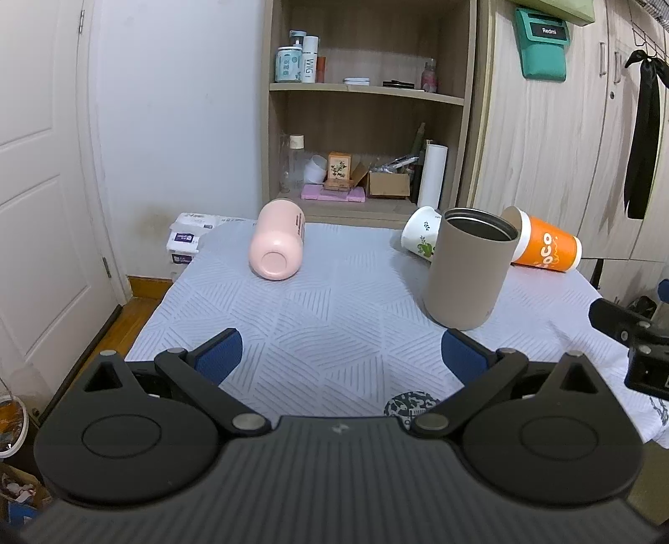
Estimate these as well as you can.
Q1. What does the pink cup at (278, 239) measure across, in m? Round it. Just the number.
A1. 0.06

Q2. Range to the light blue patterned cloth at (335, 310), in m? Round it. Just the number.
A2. 0.30

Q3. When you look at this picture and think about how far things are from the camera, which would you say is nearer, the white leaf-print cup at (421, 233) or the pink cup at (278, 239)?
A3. pink cup

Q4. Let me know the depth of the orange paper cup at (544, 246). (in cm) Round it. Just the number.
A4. 37

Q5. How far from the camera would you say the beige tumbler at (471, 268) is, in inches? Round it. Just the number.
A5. 10

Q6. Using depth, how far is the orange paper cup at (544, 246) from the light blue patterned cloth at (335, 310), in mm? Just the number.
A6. 304

